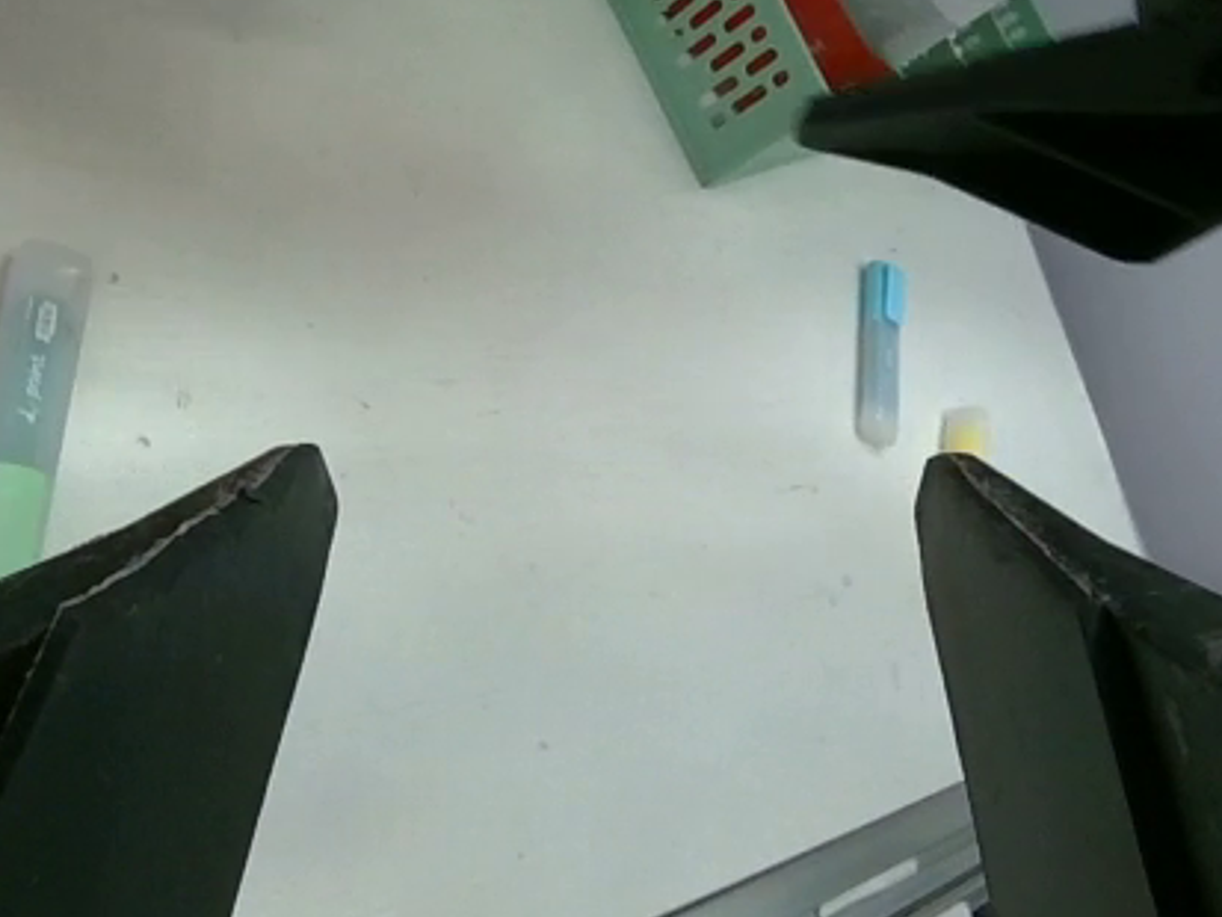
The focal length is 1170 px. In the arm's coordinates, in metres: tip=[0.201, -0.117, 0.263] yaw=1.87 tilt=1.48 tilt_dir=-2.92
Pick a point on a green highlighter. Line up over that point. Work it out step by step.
Green highlighter: pixel (10, 462)
Going straight down, the gripper lands at: (10, 773)
Gap right in the image ~ -0.028 m
Gap up in the image ~ 0.077 m
Image right, in the arm's axes = (cos(yaw), sin(yaw)) = (cos(1.87), sin(1.87)) = (-0.295, 0.956)
Image up, in the arm's axes = (-sin(yaw), cos(yaw)) = (-0.956, -0.295)
Move = gap right * image right + gap up * image up = -0.028 * (-0.295, 0.956) + 0.077 * (-0.956, -0.295) = (-0.065, -0.049) m
Goal = tip + move = (0.201, -0.117) + (-0.065, -0.049) = (0.136, -0.166) m
Distance to move = sqrt((-0.065)**2 + (-0.049)**2) = 0.081 m
Already lined up (within 0.02 m)? 0.081 >= 0.02, so no
